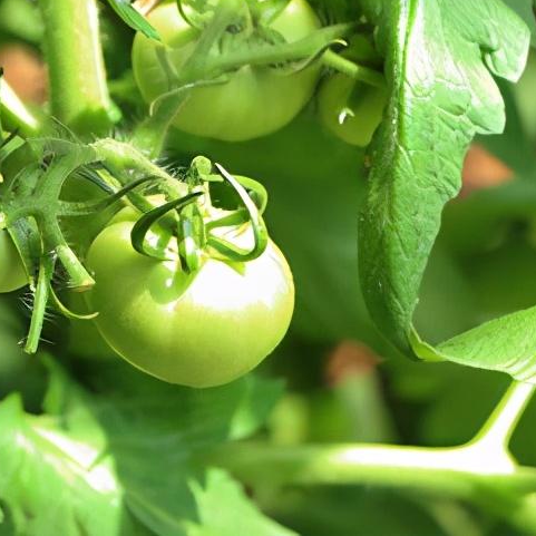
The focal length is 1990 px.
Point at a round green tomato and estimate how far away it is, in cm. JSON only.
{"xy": [188, 310], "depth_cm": 50.3}
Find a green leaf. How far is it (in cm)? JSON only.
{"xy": [424, 37], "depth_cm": 53.4}
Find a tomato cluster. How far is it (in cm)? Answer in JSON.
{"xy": [116, 218], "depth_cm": 52.3}
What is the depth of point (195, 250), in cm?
50.2
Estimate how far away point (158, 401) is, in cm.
69.2
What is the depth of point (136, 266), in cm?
50.6
